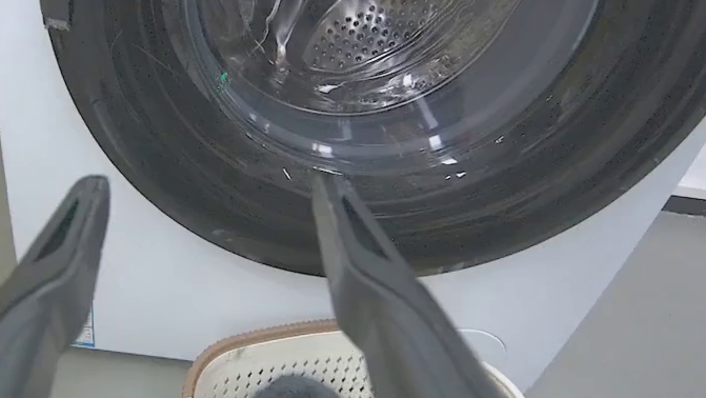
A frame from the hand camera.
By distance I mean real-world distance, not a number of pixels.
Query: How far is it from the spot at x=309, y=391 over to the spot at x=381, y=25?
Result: 36.3 centimetres
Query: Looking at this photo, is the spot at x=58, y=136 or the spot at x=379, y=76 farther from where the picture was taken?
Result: The spot at x=379, y=76
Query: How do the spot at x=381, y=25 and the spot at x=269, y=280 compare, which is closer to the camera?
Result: The spot at x=381, y=25
